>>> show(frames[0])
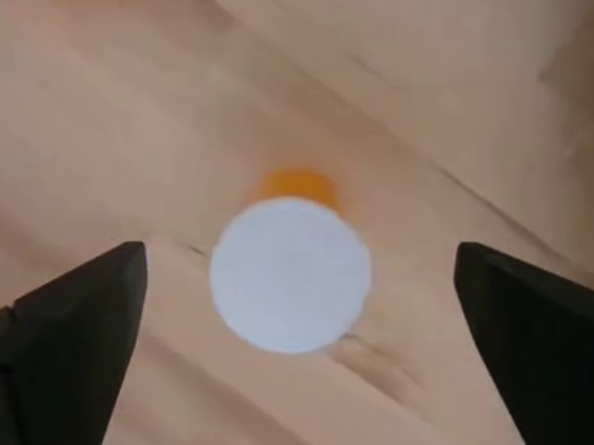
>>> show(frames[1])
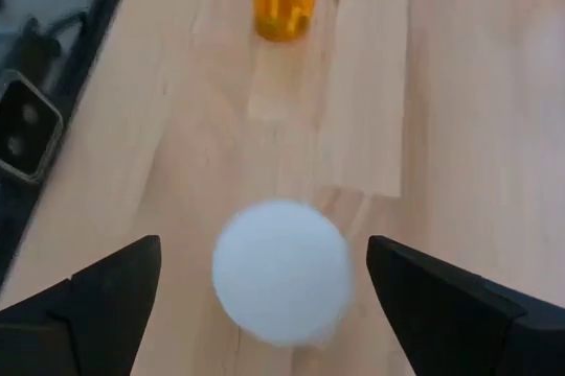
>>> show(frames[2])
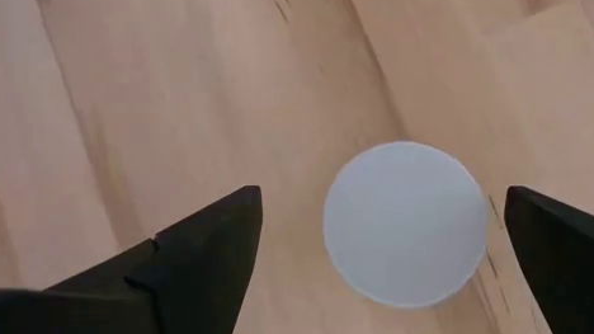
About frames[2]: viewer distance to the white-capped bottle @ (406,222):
4.3 inches
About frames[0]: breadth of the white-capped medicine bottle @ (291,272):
1.7 inches
